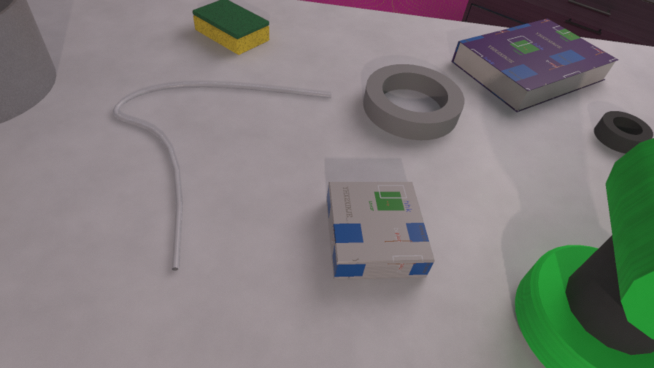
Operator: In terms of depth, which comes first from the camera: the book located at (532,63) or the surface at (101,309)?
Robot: The surface at (101,309).
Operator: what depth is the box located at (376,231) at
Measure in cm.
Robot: Around 33.4 cm.
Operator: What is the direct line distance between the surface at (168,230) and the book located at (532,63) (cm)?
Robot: Around 47.1 cm.
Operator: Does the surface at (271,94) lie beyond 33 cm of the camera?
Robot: Yes.
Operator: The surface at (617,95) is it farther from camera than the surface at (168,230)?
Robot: Yes.
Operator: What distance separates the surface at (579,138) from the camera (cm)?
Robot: Around 48.1 cm.
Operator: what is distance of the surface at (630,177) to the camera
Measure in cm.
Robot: Around 24.9 cm.
